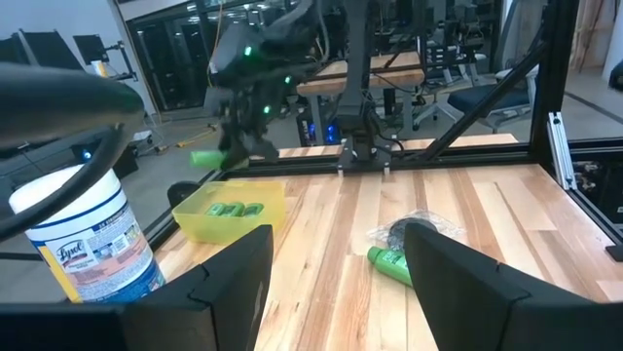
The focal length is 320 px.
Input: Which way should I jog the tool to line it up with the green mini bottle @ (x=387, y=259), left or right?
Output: right
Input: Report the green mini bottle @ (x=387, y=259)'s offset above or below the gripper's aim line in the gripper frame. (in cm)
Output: 19.8 centimetres down
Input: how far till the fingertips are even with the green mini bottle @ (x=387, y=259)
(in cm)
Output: 27.4 centimetres
